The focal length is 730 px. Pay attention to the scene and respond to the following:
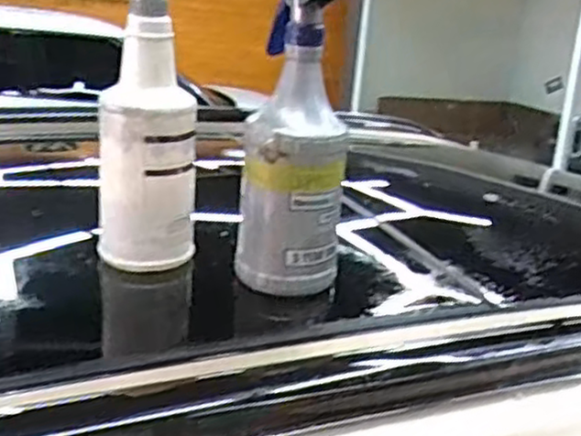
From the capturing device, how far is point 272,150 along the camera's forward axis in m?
0.607

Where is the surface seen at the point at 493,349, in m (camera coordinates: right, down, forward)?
(0.153, 0.099, 0.546)

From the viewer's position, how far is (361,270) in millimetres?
770

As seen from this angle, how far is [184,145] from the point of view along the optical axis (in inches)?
26.26

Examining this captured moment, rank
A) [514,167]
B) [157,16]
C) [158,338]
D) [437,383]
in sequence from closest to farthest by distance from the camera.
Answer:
1. [437,383]
2. [157,16]
3. [158,338]
4. [514,167]

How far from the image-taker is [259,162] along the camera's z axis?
24.48 inches

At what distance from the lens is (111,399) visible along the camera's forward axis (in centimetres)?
57.6

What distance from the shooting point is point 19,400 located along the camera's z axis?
1.786ft

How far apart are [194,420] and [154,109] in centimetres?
26.3

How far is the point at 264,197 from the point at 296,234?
0.043 m

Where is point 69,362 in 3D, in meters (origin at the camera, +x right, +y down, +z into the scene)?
(-0.176, 0.115, 0.600)

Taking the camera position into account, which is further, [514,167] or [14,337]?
[514,167]

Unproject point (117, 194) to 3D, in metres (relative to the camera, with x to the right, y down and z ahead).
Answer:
(-0.154, -0.021, 0.668)

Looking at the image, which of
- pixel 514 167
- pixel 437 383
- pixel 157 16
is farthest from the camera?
pixel 514 167

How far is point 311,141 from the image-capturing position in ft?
1.966

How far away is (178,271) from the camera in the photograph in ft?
2.345

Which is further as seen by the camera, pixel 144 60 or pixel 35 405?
pixel 144 60

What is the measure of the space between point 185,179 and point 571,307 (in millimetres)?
386

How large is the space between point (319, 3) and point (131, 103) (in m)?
0.183

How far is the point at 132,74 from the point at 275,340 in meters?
0.264

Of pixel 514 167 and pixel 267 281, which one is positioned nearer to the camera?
pixel 267 281

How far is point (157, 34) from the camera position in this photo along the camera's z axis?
637 millimetres

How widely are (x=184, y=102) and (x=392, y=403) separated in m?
0.320
